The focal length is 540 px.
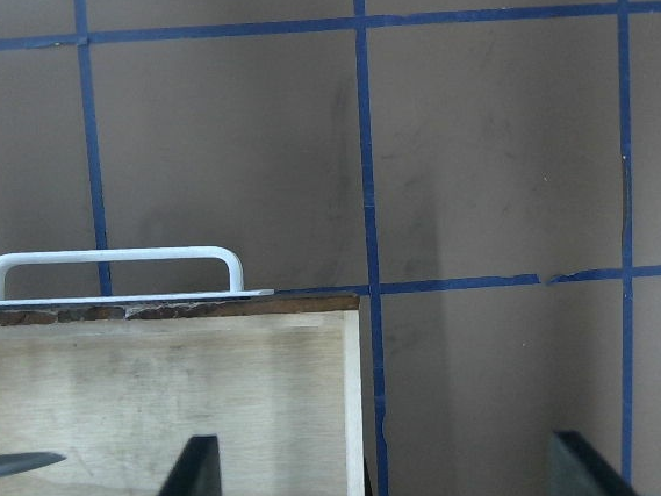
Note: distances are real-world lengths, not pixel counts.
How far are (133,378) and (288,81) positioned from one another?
0.279 metres

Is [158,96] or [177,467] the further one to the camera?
[158,96]

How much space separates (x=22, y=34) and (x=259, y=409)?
0.383m

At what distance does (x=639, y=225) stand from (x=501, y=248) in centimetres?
13.3

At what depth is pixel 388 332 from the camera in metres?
0.504

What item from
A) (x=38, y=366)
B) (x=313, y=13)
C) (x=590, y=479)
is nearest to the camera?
(x=590, y=479)

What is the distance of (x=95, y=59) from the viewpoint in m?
0.476

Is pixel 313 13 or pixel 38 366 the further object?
pixel 313 13

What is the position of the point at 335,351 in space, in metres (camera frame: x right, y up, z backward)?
(0.003, -0.076, -0.393)

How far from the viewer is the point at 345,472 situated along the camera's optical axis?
391 millimetres

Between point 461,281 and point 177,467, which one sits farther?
point 461,281

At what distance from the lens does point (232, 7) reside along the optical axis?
473 mm

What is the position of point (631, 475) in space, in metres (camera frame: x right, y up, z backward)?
(0.297, -0.225, -0.523)

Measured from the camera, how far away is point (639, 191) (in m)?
0.494

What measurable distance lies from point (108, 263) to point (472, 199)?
338 mm

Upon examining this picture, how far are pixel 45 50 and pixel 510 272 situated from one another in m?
0.463

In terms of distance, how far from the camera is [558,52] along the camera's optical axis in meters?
0.480

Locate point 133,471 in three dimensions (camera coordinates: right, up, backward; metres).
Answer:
(-0.141, -0.159, -0.387)

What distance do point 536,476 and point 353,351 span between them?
299 millimetres

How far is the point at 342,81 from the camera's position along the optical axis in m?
0.480

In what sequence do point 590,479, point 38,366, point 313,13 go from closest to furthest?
1. point 590,479
2. point 38,366
3. point 313,13

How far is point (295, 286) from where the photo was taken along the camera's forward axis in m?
0.499

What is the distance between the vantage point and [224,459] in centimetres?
38.9
